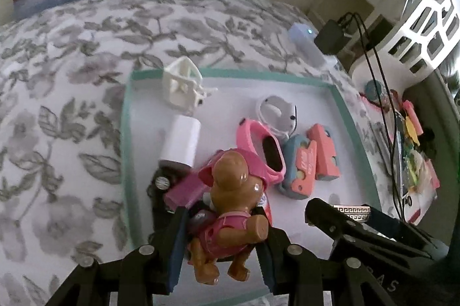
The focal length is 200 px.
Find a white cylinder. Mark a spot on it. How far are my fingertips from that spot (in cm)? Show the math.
Where the fingertips would meet: at (217, 213), depth ≈ 13.1 cm
White cylinder: at (180, 140), depth ≈ 15.8 cm
Ahead = object depth - fingertip depth = 15.8 - 13.1 = 2.7 cm
Right of the fingertips ≈ -2.9 cm
Down from the fingertips ≈ -5.1 cm
Distance = √(ahead² + right² + down²) = √(2.7² + (-2.9)² + (-5.1)²) = 6.5 cm
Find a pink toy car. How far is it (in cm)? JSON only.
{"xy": [178, 187], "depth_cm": 15.0}
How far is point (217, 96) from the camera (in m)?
0.234
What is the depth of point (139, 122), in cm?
20.2
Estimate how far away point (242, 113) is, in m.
0.235
